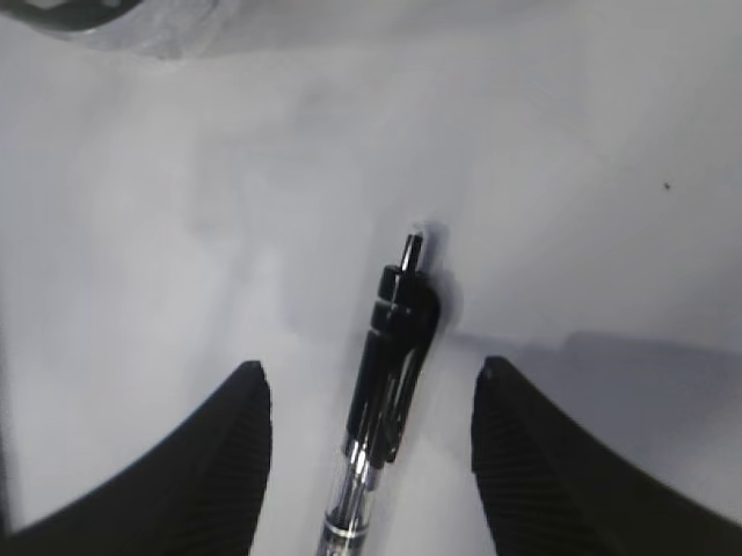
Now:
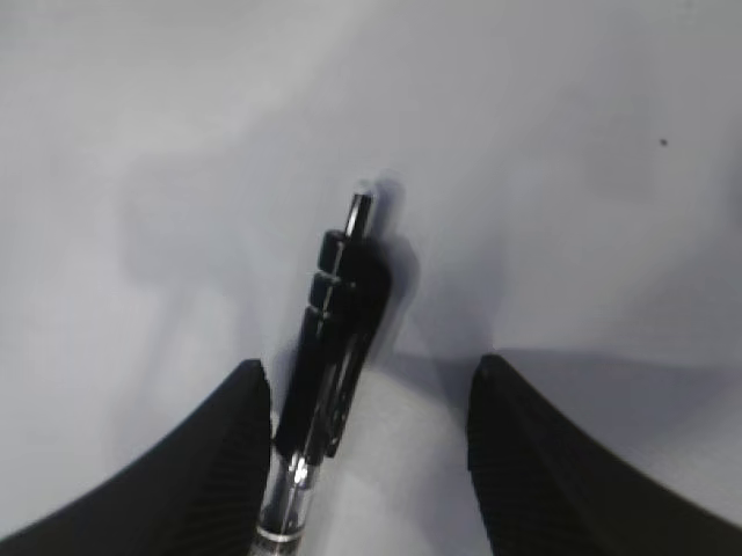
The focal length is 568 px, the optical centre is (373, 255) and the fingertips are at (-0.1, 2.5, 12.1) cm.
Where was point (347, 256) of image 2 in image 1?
[402, 287]
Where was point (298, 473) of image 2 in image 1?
[364, 474]
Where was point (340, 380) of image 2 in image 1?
[398, 391]
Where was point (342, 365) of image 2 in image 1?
[400, 377]
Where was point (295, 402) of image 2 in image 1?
[360, 411]
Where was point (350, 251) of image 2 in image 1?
[405, 283]
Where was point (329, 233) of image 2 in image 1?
[388, 267]
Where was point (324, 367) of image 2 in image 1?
[385, 380]
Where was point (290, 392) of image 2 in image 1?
[357, 401]
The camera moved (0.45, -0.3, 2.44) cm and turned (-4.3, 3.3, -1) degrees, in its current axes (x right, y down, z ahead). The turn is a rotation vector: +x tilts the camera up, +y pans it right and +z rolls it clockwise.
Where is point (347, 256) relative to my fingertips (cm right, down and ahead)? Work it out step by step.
In image 1: (402, 287)
Lens distortion: small
Corrected for the turn = (402, 287) rotated by (4.3, -3.3, 1) degrees = (369, 245)
Parallax in x = 369 − 347 = 22 px
Pixels from centre = 369 − 373 = -4 px
Depth = (focal length × move right − pixels from centre × move ahead) / parallax = (568 × 0.45 − (-4) × 2.44) / 22 = (255.6 − (-9.76)) / 22 = 265.36 / 22 = 12.1 cm
Right of the camera = (x − centre x) × depth / focal length = (347 − 373) × 12.1 / 568 = -0.6 cm
Down from the camera = (y − centre y) × depth / focal length = (256 − 255) × 12.1 / 568 = 0.0 cm
From the fingertips = (right, down, depth) − fingertips = (-0.6, 0.0, 12.1) − (-0.1, 2.5, 12.1) = (-0.5, -2.5, 0.0) cm
Is that point where the fingertips would close? no
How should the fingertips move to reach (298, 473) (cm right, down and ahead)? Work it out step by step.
In image 1: (364, 474)
Lens distortion: small
Corrected for the turn = (364, 474) rotated by (4.3, -3.3, 1) degrees = (328, 426)
Parallax in y = 426 − 473 = -47 px
Pixels from centre = 426 − 255 = 171 px
Depth = (focal length × move down − pixels from centre × move ahead) / parallax = (568 × (-0.3) − 171 × 2.44) / (-47) = (-170.4 − 417.24) / (-47) = -587.64 / (-47) = 12.5 cm
Right of the camera = (x − centre x) × depth / focal length = (298 − 373) × 12.5 / 568 = -1.7 cm
Down from the camera = (y − centre y) × depth / focal length = (473 − 255) × 12.5 / 568 = 4.8 cm
From the fingertips = (right, down, depth) − fingertips = (-1.7, 4.8, 12.5) − (-0.1, 2.5, 12.1) = (-1.6, 2.3, 0.4) cm
Is that point where the fingertips would close? no
